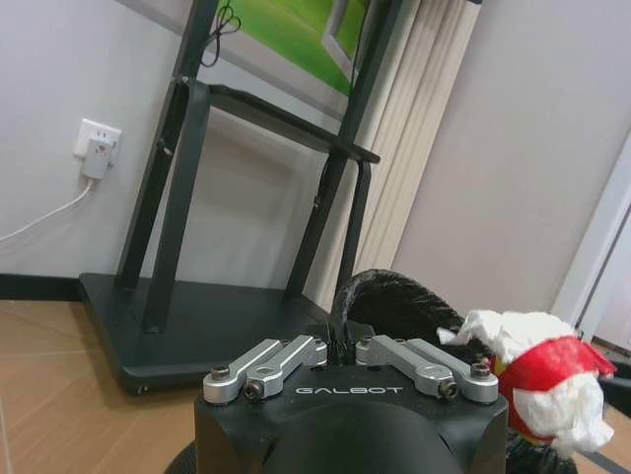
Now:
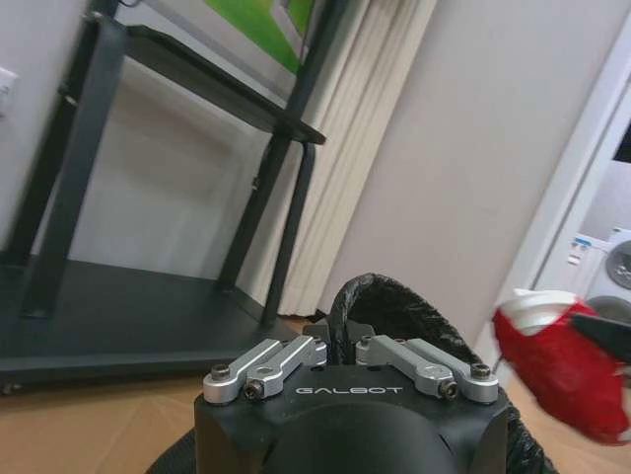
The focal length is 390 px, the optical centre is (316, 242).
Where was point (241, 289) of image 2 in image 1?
[307, 298]
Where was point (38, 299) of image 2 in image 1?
[154, 317]
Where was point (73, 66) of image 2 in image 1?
[166, 121]
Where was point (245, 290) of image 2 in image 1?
[311, 298]
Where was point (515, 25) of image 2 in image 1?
[564, 23]
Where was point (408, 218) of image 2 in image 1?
[463, 222]
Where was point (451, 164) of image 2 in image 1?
[503, 167]
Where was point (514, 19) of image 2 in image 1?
[563, 17]
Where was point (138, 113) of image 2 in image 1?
[213, 148]
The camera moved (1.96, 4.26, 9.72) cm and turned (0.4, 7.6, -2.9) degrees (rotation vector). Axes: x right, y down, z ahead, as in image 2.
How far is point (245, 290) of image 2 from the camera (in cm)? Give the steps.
Same point in image 1: (311, 298)
Lens distortion: small
Without the rotation = (311, 298) rotated by (-0.4, -7.6, 2.9) degrees = (256, 300)
Disparity in x = 256 - 245 = 11 px
Pixels from centre = 256 - 316 = -60 px
Depth = (focal length × move right - pixels from centre × move ahead) / disparity = (390 × 1.96 - (-60) × 9.72) / 11 = (764.4 - (-583.2)) / 11 = 1347.6 / 11 = 122.5 cm
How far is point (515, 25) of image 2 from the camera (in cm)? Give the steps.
Same point in image 1: (564, 23)
Lens distortion: small
Without the rotation = (564, 23) rotated by (-0.4, -7.6, 2.9) degrees = (505, 53)
Disparity in y = 53 - 25 = 28 px
Pixels from centre = 53 - 242 = -189 px
Depth = (focal length × move down - pixels from centre × move ahead) / disparity = (390 × 4.26 - (-189) × 9.72) / 28 = (1661.4 - (-1837.08)) / 28 = 3498.48 / 28 = 124.9 cm
